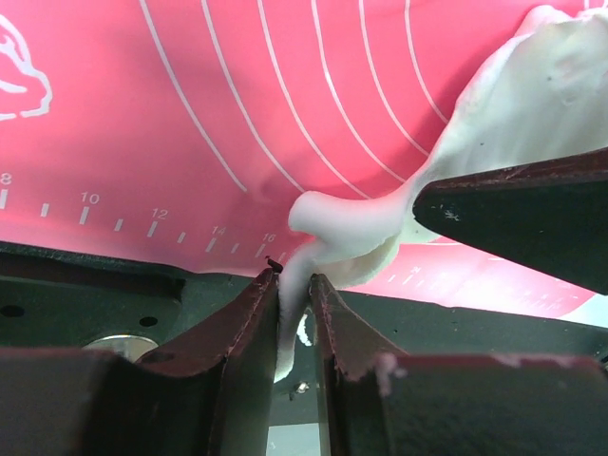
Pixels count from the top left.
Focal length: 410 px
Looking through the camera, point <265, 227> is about 5.6 inches away.
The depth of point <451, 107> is 5.0 inches.
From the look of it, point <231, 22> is 3.7 inches from the camera.
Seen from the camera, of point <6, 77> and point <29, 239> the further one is point <29, 239>.
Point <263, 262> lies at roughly 6.1 inches from the camera.
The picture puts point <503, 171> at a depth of 3.9 inches.
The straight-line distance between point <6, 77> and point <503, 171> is 4.5 inches.
